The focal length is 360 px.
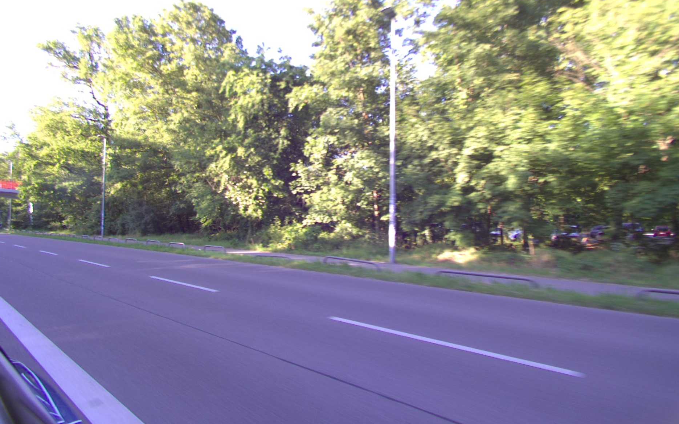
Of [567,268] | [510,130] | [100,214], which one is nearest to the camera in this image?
[567,268]

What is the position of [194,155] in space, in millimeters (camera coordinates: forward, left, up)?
(22445, 9082, 3428)

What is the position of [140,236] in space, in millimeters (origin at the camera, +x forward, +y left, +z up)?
(29953, 16628, -1968)

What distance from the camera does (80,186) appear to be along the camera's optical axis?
3725cm

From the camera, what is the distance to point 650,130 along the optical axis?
9179mm

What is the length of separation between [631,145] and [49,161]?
47233mm

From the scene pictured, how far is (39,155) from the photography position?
38748mm

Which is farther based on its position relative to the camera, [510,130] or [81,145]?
[81,145]

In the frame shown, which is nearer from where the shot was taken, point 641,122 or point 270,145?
point 641,122

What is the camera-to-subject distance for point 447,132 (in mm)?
12333

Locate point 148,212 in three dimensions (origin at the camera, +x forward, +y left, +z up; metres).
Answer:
(30.51, 16.24, 0.00)

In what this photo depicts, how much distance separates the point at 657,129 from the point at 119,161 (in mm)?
33203

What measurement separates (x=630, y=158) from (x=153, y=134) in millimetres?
31948

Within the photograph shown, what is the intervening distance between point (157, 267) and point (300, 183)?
12214 mm

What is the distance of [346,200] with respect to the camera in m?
18.4

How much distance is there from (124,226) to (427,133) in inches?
1169

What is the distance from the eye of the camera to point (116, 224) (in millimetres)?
32199

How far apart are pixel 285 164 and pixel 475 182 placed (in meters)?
11.6

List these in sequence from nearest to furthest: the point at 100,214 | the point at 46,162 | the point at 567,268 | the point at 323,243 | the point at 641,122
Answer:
the point at 641,122
the point at 567,268
the point at 323,243
the point at 100,214
the point at 46,162

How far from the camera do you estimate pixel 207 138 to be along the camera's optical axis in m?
21.6

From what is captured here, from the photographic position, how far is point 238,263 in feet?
37.6

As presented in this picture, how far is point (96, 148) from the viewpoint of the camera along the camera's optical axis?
39.0 metres
